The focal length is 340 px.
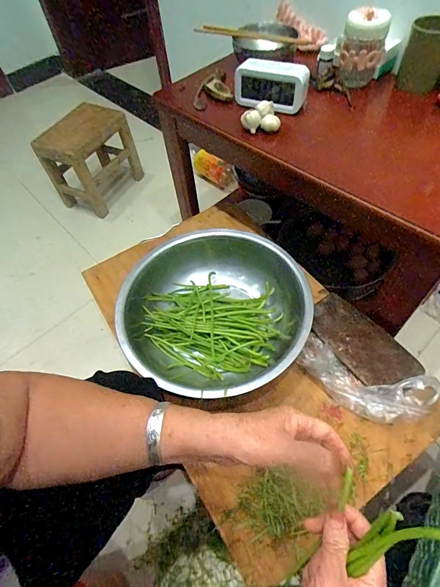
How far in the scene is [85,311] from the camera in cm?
102.0

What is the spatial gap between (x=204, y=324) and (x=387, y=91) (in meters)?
0.60

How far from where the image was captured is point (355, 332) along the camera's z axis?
0.62 metres

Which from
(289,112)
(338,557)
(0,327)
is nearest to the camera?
(338,557)

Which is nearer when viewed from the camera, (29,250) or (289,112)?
(289,112)

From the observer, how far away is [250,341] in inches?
24.16

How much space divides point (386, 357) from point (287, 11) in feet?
2.49

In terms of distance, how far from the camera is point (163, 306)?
0.66 meters

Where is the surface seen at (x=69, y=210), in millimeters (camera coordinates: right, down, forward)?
(-558, -310, 1254)

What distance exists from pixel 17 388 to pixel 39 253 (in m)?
1.05

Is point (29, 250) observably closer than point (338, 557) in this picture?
No

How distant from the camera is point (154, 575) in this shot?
64.4 centimetres

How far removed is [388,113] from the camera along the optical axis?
2.300ft

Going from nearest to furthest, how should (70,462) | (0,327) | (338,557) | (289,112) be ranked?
(338,557)
(70,462)
(289,112)
(0,327)

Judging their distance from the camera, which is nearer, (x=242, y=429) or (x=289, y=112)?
(x=242, y=429)

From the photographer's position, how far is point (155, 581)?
64.0cm

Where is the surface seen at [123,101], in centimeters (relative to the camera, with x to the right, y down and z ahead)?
(-49.5, -98.0, 172.6)

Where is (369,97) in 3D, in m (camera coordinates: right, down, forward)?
(0.304, -0.398, 0.687)

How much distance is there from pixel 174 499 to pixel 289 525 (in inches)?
13.23

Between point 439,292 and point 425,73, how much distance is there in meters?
0.53

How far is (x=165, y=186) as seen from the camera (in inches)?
52.04

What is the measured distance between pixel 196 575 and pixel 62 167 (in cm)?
117.3

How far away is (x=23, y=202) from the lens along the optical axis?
1291mm
